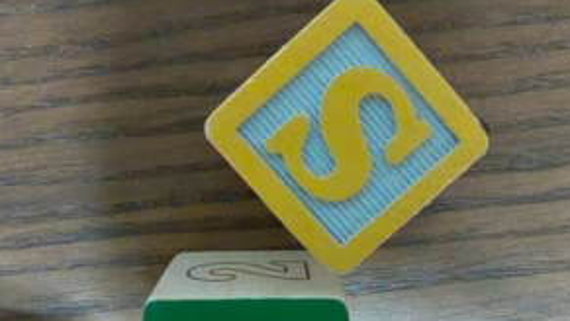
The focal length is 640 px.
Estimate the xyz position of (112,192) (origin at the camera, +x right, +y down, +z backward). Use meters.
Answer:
(-0.032, 0.006, -0.119)

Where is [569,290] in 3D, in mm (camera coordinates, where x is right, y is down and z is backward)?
(54, 25, -121)

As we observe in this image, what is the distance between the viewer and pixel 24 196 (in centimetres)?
11.9

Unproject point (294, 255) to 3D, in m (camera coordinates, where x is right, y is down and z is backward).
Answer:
(0.002, 0.017, -0.116)

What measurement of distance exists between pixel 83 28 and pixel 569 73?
0.089m

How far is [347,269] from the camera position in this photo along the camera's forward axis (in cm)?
9.0

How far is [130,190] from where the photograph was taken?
119 mm

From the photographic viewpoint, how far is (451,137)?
88mm

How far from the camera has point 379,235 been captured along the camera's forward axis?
89 mm

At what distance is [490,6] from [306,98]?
4.9cm

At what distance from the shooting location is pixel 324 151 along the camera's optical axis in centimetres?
8.7

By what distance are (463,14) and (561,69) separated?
21 mm

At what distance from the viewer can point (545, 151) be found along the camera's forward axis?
118 mm

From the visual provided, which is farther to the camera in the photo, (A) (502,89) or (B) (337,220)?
(A) (502,89)

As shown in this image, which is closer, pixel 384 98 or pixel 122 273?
pixel 384 98

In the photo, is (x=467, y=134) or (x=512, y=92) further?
(x=512, y=92)

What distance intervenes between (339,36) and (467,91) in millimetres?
41

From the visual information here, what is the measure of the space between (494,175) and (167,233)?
0.062 metres

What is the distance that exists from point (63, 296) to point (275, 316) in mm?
52

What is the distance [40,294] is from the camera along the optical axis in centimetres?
12.1

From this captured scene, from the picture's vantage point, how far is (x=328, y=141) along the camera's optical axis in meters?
0.087
